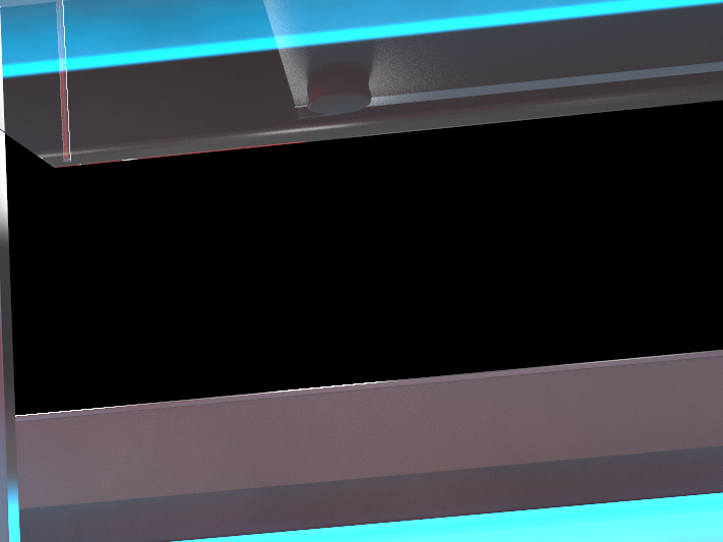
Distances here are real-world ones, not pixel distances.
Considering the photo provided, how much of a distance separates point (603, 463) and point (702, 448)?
0.60ft

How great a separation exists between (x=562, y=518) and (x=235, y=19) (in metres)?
1.19

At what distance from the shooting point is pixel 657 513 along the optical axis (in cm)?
149

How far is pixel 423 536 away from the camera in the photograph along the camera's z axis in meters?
1.46

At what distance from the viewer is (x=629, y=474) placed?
167 centimetres

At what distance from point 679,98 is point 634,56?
15 centimetres

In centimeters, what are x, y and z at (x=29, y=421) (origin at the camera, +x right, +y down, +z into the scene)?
(-56, 25, 150)

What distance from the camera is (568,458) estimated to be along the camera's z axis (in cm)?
148

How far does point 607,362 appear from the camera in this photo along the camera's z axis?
4.90 feet

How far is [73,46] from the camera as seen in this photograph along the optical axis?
58 centimetres

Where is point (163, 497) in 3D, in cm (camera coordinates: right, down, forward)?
(-37, 42, 168)

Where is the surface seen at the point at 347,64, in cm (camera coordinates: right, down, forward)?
(-1, -15, 66)

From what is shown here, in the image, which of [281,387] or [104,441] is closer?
[104,441]

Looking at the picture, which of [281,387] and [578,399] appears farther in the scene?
[281,387]

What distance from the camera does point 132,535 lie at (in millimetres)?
1671

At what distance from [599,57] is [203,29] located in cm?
31

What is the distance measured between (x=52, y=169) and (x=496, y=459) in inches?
59.1

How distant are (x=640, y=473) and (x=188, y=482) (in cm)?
82

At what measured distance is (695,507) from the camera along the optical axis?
1505mm

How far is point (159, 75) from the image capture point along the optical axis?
0.65 m

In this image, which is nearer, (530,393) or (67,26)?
(67,26)

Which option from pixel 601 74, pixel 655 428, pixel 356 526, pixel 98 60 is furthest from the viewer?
pixel 356 526

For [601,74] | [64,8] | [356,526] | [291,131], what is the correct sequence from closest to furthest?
[64,8]
[601,74]
[291,131]
[356,526]
